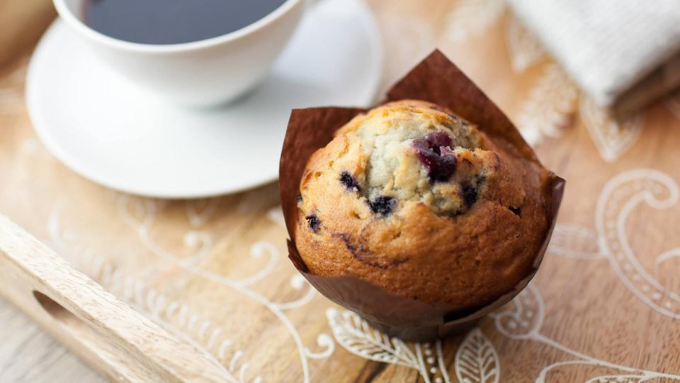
(1) Please report how much more distance separates the camera from the point at (444, 76) than from the blueberry muffin seen at (422, 206).
Solution: 5 centimeters
(2) From this vantage point, how far off is the point at (151, 185)?
Solution: 35 centimeters
(3) Of the point at (217, 47) and the point at (90, 71), which is a longer way from the camera?
Solution: the point at (90, 71)
(4) What's the spatial distance between the point at (444, 76) and the blueberry muffin seen at (422, 206)?
Solution: 6 centimeters
